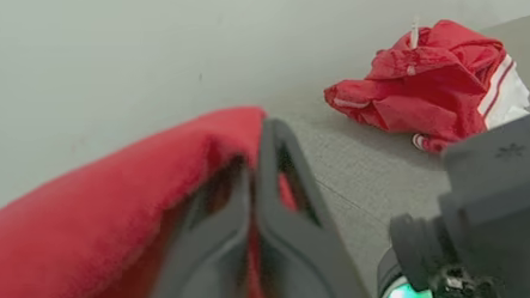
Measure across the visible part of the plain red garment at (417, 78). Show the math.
Physical size ≈ 12.3 cm
Opposite edges: (395, 132), (442, 20)
Size in pixels = √((442 - 395)² + (132 - 20)²) = 121 px
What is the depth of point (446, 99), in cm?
53.1
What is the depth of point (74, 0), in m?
0.703
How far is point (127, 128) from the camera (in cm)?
83.5
